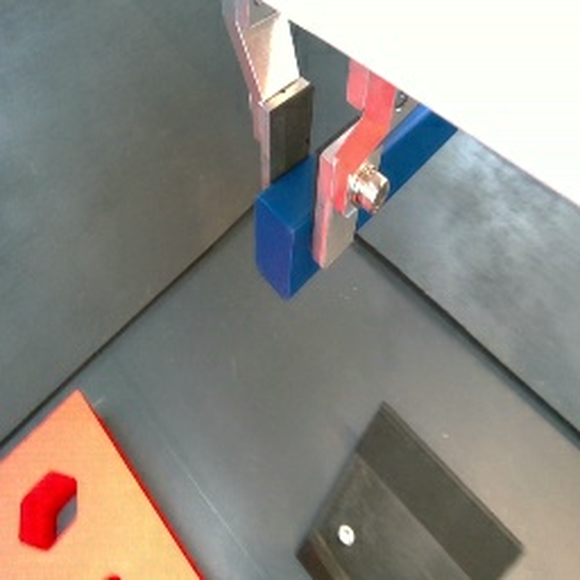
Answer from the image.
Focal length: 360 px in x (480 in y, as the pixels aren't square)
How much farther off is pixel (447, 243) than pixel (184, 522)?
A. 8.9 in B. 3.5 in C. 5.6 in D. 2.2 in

B

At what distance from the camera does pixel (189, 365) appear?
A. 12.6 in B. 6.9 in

A

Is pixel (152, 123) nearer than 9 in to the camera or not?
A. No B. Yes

A

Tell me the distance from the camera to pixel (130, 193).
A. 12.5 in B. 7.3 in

A

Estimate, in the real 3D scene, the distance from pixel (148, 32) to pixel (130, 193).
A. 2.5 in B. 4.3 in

B

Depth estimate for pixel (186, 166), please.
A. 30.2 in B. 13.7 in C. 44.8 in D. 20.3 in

B

